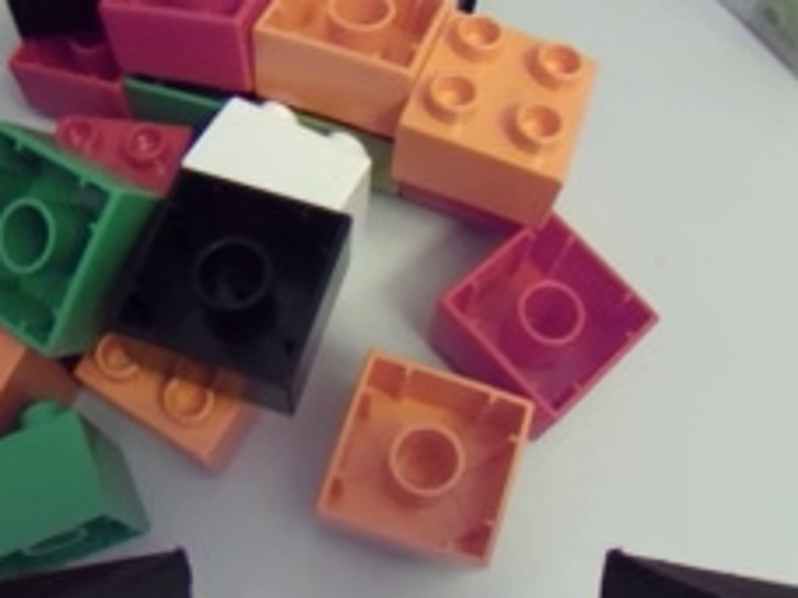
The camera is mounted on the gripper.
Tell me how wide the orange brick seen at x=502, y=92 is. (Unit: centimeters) Looks like 3.0 centimeters.
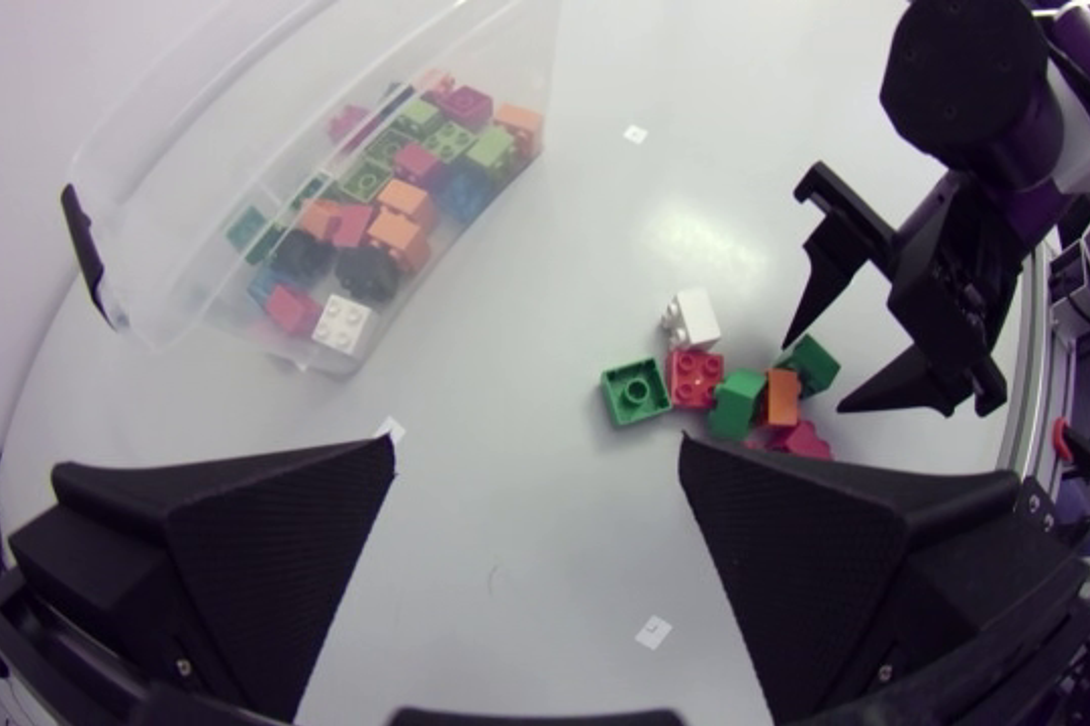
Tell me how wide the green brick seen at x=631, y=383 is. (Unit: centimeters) Looks like 3.4 centimeters.
